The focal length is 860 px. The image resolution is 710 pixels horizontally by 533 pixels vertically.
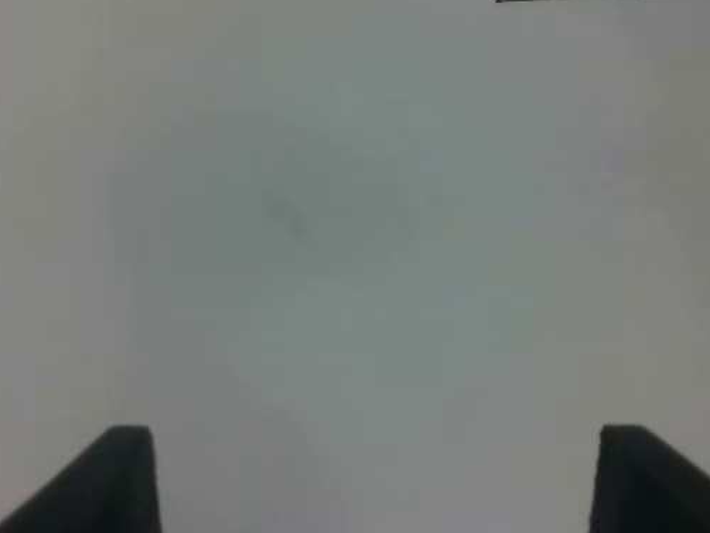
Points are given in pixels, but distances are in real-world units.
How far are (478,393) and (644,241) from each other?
127mm

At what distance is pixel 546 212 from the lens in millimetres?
433

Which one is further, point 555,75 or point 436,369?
point 555,75

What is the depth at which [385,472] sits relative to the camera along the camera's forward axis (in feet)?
1.145

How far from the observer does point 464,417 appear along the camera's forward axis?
36.6cm

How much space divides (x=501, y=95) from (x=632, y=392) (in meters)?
0.183

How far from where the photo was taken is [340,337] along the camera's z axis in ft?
1.250

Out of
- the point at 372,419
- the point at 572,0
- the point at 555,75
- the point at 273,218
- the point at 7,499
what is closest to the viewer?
the point at 7,499

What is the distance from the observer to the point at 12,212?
1.312ft

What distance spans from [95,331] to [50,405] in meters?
0.036

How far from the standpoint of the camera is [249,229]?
0.408 m

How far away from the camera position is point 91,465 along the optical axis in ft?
0.345

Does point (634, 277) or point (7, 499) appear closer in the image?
point (7, 499)

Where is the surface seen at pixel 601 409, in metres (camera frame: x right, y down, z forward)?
(0.107, 0.062, 0.375)

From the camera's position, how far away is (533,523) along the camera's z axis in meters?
0.345

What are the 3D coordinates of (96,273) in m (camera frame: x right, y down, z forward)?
(-0.115, 0.003, 0.386)

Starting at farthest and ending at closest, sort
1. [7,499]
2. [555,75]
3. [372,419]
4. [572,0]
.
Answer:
[572,0], [555,75], [372,419], [7,499]

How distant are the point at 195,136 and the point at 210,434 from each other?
0.532 ft

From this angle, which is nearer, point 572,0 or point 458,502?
point 458,502

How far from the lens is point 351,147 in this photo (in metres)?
0.444

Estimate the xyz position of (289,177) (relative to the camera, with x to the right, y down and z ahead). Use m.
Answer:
(-0.033, -0.045, 0.429)

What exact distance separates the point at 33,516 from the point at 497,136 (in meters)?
0.394

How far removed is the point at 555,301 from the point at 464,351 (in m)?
0.054
